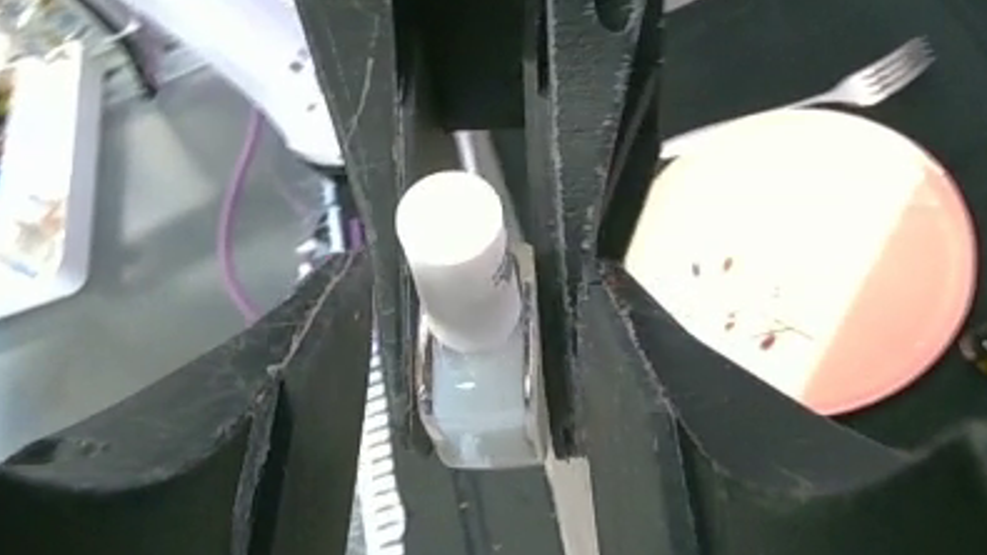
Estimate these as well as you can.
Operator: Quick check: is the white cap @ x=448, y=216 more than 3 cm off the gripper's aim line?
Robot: No.
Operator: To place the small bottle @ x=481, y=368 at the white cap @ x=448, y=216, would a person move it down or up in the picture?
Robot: Up.
